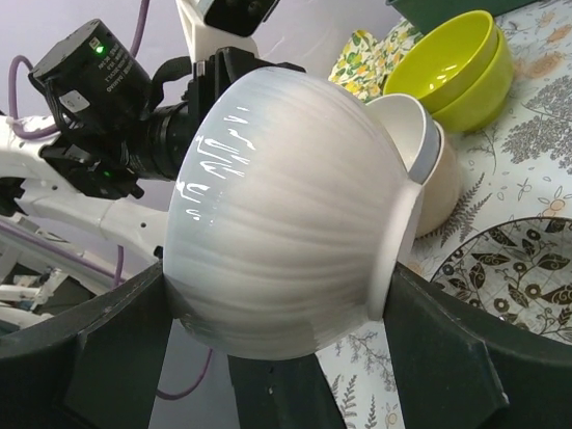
Depth ordering question: point <555, 232> in front of point <569, 152> relative to the camera? -> Yes.
I need to know: is point <29, 412> nearer the camera than point <452, 341> is? -> Yes.
Report the depth difference of point <541, 285> with respect to point <565, 402>. Measure in inches. Round it. Just the number. -> 8
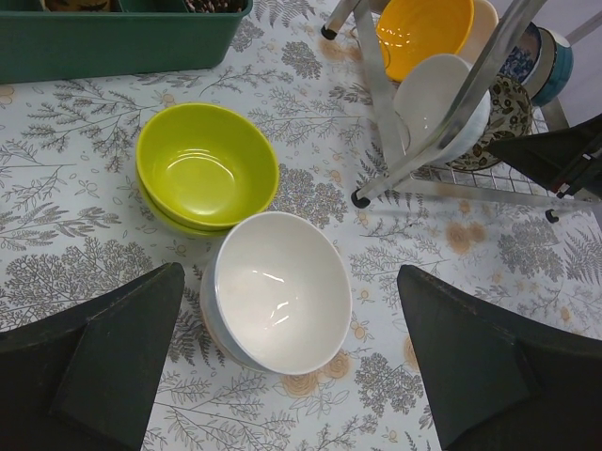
Depth ordering question: point <302, 401> in front of point <546, 245> relative to the camera? -> Yes.
I need to know: is point <562, 232> nearer the camera than point <190, 37> is? -> No.
Report the depth difference of point <305, 50> with respect to point <148, 76>. Measure in inches. Round it. Just the number. -> 4
